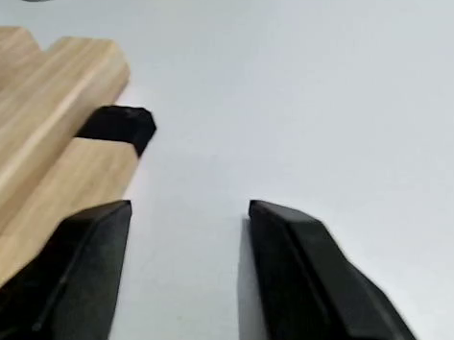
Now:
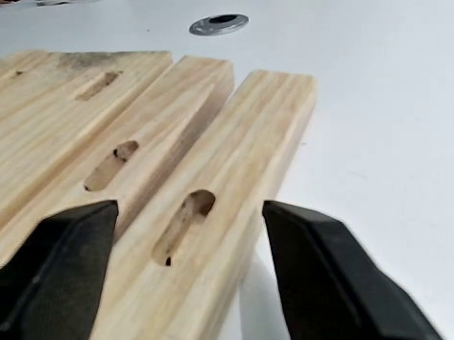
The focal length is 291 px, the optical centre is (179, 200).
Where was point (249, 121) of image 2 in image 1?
[27, 94]
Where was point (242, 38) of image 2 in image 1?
[77, 4]
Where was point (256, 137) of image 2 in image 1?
[29, 111]
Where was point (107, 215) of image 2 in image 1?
on the gripper
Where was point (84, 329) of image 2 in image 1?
on the gripper
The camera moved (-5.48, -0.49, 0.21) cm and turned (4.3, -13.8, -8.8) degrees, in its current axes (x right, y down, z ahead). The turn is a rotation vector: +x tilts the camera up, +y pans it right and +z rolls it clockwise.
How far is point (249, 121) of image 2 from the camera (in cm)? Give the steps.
In image 1: (27, 94)
Lens distortion: small
With the camera's turn undone = (27, 94) rotated by (-4.3, 13.8, 8.8) degrees = (124, 111)
Parallax in x = 124 − 249 = -125 px
Pixels from centre = 124 − 179 = -55 px
Depth = (focal length × move right − pixels from centre × move ahead) ÷ parallax = (291 × (-5.48) − (-55) × 0.21) ÷ (-125) = (-1594.68 − (-11.55)) ÷ (-125) = -1583.13 ÷ (-125) = 12.7 cm
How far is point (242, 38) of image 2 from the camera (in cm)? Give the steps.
In image 1: (77, 4)
Lens distortion: small
With the camera's turn undone = (77, 4) rotated by (-4.3, 13.8, 8.8) degrees = (180, 34)
Parallax in x = 180 − 242 = -62 px
Pixels from centre = 180 − 179 = 1 px
Depth = (focal length × move right − pixels from centre × move ahead) ÷ parallax = (291 × (-5.48) − 1 × 0.21) ÷ (-62) = (-1594.68 − 0.21) ÷ (-62) = -1594.89 ÷ (-62) = 25.7 cm
